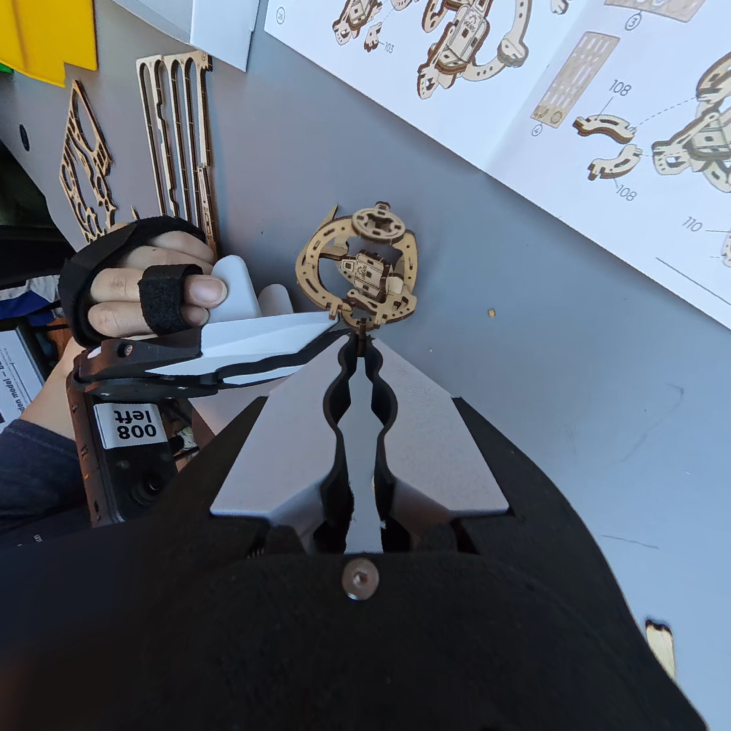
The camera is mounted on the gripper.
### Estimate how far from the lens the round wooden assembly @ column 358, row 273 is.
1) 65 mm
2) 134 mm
2)

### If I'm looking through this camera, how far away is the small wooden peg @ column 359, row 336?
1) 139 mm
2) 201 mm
1)

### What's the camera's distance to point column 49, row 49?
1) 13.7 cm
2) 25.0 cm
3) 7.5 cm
2)

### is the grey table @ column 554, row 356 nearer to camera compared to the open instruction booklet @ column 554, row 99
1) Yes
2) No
2)

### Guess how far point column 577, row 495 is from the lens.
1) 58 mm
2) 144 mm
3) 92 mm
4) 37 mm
2)

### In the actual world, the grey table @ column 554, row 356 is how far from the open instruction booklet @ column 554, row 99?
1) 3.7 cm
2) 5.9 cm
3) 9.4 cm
3)

